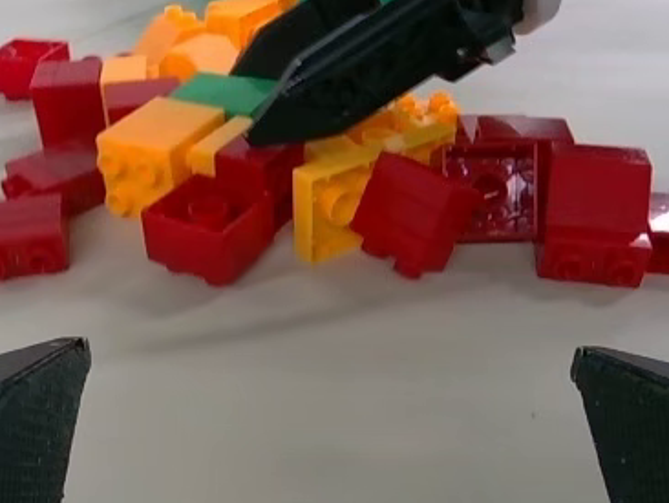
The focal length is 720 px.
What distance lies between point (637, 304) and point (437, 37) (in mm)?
107

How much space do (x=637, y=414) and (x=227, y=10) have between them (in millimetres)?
317

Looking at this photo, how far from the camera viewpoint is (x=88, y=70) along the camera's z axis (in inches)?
12.22

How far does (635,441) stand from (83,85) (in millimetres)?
269

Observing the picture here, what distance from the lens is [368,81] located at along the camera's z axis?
0.780 ft

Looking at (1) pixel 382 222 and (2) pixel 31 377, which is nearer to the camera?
(2) pixel 31 377

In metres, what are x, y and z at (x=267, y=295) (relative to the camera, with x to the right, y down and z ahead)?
(-0.022, 0.015, 0.238)

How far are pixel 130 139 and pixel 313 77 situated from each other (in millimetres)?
68

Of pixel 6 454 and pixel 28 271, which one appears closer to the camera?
pixel 6 454

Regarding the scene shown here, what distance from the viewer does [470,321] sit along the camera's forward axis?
0.23 meters

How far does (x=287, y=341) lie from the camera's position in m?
0.22

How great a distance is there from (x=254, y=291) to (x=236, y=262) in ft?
0.04

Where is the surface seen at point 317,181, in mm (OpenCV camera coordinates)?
(-6, -22, 239)

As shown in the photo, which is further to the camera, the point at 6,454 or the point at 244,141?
the point at 244,141

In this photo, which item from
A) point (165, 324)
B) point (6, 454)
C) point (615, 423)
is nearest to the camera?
point (6, 454)

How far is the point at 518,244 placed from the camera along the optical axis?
0.27m

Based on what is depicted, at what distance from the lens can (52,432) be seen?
84 mm

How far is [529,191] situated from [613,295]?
0.05 meters

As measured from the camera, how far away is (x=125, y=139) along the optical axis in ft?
0.83

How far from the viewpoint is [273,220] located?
0.841 ft

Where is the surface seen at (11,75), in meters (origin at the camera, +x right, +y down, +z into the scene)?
(-0.161, -0.088, 0.358)

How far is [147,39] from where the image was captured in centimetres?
34.9

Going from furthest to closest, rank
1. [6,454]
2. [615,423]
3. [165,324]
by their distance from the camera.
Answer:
[165,324]
[615,423]
[6,454]
